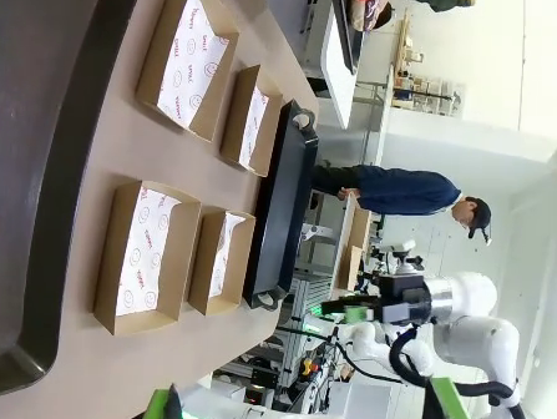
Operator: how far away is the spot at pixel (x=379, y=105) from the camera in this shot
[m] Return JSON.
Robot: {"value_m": 4.44}
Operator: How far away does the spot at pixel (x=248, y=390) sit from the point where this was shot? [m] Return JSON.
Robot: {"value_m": 2.54}
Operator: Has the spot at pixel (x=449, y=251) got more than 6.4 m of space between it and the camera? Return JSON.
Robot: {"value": false}
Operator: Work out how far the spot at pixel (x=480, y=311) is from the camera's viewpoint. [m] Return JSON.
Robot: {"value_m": 0.78}
